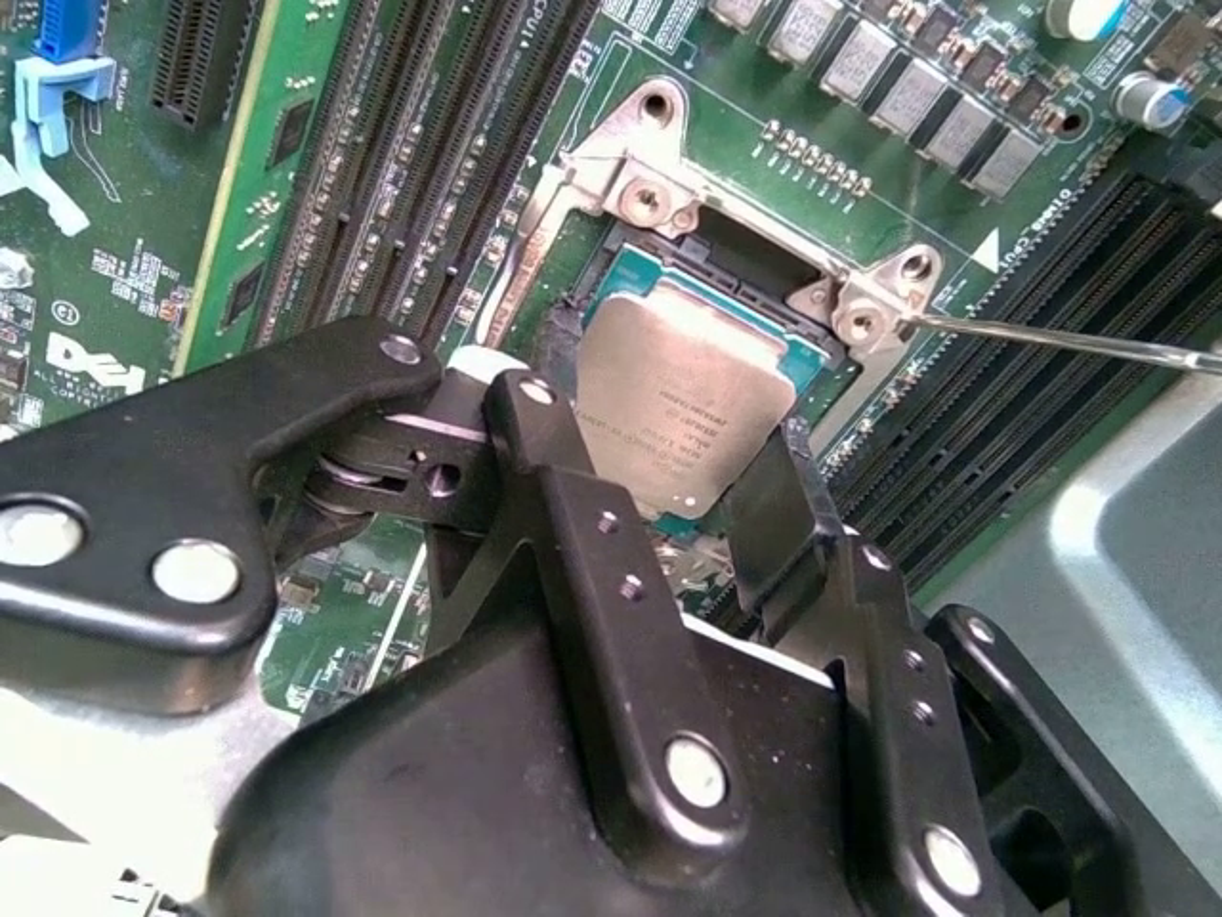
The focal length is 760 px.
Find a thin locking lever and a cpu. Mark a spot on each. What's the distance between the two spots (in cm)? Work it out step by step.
Thin locking lever: pixel (1070, 342), depth ≈ 10.7 cm
Cpu: pixel (673, 392), depth ≈ 14.4 cm
Difference across the image ≈ 5.4 cm
Depth difference = 14.4 − 10.7 = 3.7 cm
Straight-line distance = √(difference across the image² + depth difference²) = √(5.4² + 3.7²) = 6.5 cm
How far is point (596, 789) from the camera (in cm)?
6.2
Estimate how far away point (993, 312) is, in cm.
14.3
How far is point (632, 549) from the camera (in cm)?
8.2
